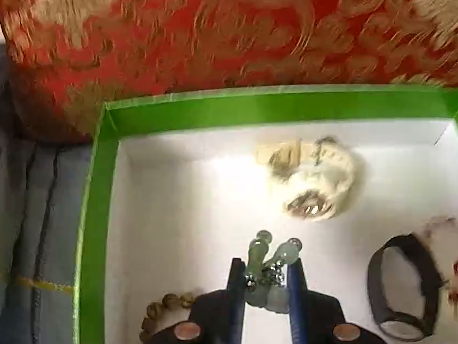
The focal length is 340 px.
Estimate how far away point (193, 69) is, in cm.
19.1
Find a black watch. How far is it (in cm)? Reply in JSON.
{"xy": [403, 300], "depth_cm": 20.8}
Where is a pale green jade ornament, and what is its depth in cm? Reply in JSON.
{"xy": [272, 265], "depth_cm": 11.6}
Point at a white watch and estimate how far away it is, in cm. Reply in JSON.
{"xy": [313, 180], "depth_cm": 20.9}
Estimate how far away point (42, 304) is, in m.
0.183
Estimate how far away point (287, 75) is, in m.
0.202
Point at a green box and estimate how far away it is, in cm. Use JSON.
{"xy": [95, 218], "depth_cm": 16.9}
